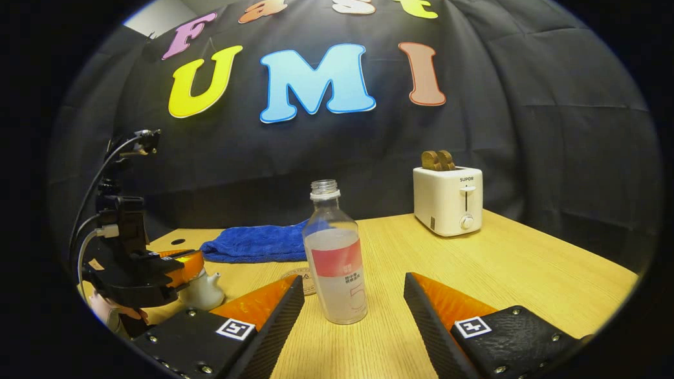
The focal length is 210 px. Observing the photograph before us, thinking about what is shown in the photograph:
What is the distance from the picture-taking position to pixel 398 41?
530 millimetres

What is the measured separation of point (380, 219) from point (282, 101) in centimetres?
50.6

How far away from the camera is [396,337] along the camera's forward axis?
0.160 meters

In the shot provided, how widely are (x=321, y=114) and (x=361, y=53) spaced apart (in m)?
0.290

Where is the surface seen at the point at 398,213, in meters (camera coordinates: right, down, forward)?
(0.190, 0.084, 0.619)

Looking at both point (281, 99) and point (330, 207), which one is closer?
point (330, 207)

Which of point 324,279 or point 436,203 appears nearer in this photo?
point 324,279

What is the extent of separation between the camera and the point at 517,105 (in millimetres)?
480

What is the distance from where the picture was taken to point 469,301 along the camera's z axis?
0.080 metres

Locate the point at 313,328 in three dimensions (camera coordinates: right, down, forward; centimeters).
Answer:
(-3.3, 19.1, 19.8)

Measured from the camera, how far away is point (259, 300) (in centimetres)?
9.8

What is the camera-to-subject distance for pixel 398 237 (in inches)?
17.77

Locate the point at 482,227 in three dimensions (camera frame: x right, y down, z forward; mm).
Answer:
(343, 103, 393)

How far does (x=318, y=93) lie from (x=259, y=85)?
0.667ft

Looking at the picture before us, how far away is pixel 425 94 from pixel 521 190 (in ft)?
1.810

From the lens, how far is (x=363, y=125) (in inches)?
22.67

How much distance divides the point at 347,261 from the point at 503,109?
0.830 metres

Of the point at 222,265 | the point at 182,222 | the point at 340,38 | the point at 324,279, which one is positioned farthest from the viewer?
the point at 182,222

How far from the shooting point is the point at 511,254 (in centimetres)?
25.2

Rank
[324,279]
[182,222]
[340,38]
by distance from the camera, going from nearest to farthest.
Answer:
1. [324,279]
2. [340,38]
3. [182,222]

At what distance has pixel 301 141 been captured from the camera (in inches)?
23.01

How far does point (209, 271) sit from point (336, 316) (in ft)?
1.022

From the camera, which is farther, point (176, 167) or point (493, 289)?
point (176, 167)
